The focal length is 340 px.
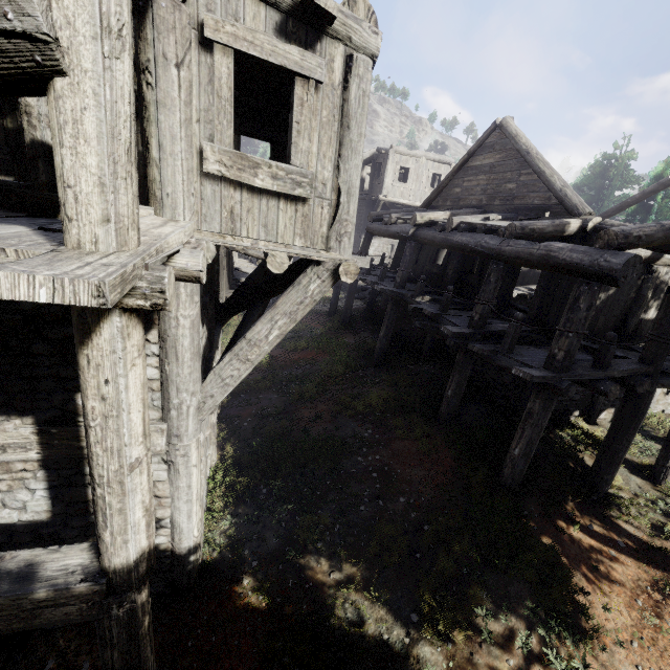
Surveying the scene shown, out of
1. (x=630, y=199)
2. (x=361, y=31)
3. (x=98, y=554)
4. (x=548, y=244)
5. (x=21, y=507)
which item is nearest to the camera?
(x=98, y=554)

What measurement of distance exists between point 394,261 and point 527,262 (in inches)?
390

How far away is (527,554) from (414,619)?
2.27m

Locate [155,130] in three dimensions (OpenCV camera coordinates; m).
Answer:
(-1.95, -2.22, 3.63)

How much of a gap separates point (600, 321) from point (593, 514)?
497cm

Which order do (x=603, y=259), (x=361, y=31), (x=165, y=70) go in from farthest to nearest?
(x=603, y=259) > (x=361, y=31) > (x=165, y=70)

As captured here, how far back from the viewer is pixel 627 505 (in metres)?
7.54

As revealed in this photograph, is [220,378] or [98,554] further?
[220,378]

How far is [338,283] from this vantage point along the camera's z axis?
1898 centimetres

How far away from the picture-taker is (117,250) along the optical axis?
7.06ft

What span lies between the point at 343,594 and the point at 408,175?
73.2 ft

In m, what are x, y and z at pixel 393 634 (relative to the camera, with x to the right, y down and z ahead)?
(0.89, 4.61, 5.15)

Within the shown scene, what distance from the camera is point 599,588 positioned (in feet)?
19.3

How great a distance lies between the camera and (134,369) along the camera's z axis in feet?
8.09

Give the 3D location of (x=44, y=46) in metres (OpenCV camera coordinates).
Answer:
(-1.43, -1.42, 1.65)

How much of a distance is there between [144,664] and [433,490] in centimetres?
546

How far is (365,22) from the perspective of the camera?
3945 mm

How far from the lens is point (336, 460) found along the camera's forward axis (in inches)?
316

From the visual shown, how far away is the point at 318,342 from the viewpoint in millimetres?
14547

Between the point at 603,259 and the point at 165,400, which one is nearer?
the point at 165,400

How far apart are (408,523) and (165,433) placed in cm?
480

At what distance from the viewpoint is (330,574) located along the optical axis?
6004 millimetres
